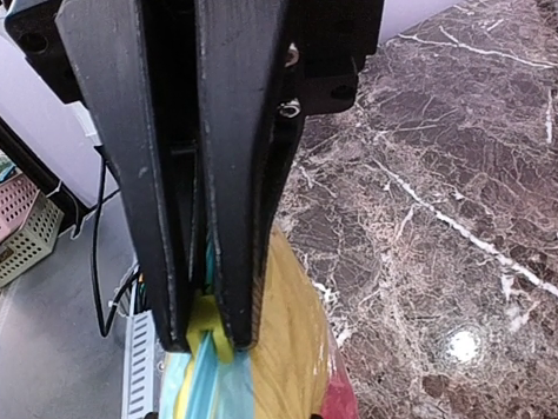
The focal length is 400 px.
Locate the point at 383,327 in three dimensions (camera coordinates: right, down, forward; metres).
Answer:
(0.074, 0.081, 0.268)

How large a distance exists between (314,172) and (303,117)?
1.060ft

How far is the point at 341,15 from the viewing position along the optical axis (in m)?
0.101

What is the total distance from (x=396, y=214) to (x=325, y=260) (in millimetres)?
72

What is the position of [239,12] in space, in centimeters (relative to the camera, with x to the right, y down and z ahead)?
(-0.7, -3.7, 7.0)

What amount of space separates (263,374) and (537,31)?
54.7cm

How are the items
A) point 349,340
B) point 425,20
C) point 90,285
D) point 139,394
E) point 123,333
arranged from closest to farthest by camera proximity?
1. point 349,340
2. point 139,394
3. point 123,333
4. point 90,285
5. point 425,20

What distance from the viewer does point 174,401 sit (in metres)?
0.070

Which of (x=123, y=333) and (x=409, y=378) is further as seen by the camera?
(x=123, y=333)

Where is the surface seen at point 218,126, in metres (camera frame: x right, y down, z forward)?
(-0.011, -0.015, 0.071)

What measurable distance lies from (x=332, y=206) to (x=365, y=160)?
2.55 inches

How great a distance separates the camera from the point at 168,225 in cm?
7.2

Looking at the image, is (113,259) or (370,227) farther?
(113,259)

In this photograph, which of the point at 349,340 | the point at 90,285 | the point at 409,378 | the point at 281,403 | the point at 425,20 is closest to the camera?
the point at 281,403

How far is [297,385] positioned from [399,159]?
1.093ft

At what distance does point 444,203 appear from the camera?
0.317 m

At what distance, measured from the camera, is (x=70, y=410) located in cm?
34.4

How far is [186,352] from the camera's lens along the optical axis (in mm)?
74

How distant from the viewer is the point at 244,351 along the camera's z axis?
0.077 m

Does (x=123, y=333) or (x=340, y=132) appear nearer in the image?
(x=123, y=333)

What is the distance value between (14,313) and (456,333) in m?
0.670

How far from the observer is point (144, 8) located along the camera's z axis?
0.237 feet

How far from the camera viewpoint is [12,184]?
2.000ft
